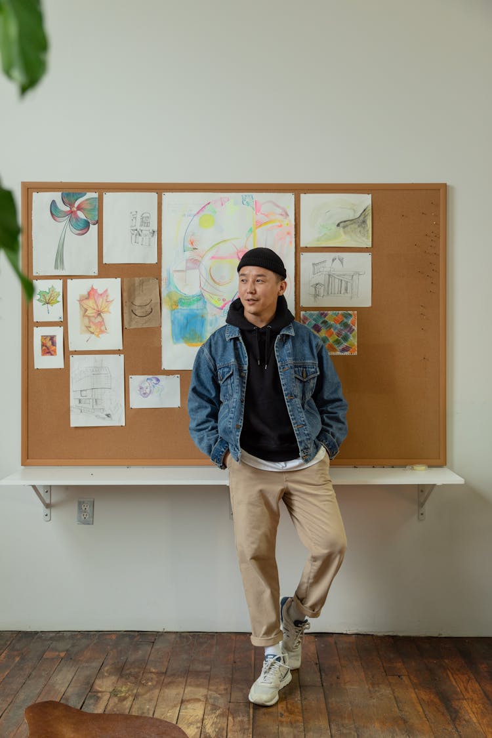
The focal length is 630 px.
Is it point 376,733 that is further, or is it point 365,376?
point 365,376

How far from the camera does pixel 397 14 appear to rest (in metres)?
2.79

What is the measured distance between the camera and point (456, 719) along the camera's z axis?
2195 mm

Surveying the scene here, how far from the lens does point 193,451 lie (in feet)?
9.30

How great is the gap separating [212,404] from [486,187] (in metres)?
1.57

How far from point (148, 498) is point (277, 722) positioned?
1111 millimetres

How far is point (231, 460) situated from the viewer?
2490 millimetres

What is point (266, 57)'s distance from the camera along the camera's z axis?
2799mm

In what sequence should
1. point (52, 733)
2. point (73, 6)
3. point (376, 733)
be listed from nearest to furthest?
point (52, 733), point (376, 733), point (73, 6)

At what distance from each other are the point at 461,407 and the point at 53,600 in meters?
2.08

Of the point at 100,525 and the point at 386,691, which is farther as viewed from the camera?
the point at 100,525

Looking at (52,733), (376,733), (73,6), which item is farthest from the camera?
(73,6)

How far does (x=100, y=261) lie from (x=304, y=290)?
0.92 metres

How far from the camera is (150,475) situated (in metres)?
2.69

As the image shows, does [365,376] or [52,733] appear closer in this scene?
[52,733]

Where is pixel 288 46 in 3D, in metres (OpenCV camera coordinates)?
(0.19, -1.44, 2.80)

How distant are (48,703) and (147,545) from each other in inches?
42.9

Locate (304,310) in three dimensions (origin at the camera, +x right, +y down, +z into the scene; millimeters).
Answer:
(260, -261, 2812)

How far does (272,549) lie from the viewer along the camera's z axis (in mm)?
2457

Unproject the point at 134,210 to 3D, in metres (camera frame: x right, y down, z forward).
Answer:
(-0.50, -0.71, 2.82)

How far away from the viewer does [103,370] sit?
2846 millimetres

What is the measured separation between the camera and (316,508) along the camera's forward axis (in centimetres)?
244

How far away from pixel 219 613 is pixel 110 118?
7.55 ft
